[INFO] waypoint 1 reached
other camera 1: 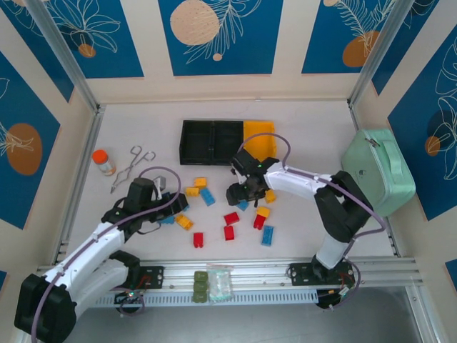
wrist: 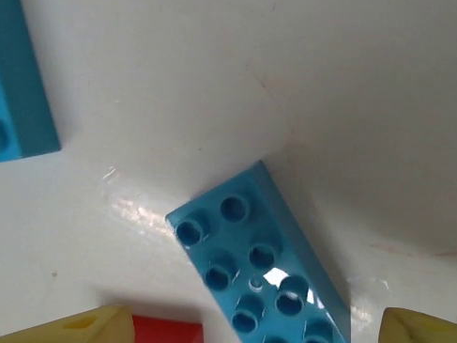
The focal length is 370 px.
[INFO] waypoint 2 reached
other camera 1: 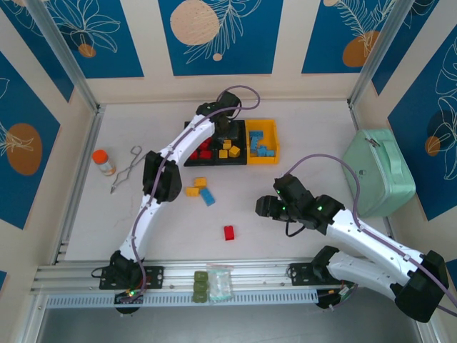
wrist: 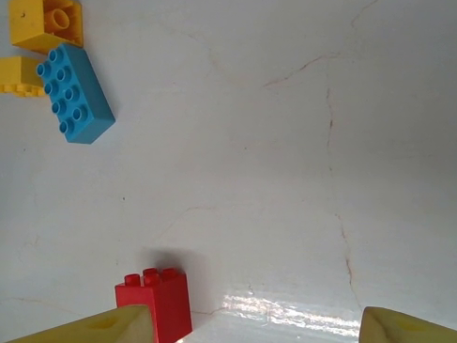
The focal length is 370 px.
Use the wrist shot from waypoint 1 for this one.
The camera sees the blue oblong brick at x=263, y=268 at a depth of 10.7 centimetres.
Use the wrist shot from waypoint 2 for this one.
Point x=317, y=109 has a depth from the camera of 19.4 centimetres.
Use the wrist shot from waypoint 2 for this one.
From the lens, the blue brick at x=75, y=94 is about 25.8 centimetres away.
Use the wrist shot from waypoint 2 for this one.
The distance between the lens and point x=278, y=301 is 20.5 centimetres.
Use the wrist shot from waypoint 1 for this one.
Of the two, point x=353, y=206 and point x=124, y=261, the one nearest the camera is point x=353, y=206.
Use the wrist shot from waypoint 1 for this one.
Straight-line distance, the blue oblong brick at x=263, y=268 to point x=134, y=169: 6.1 centimetres.
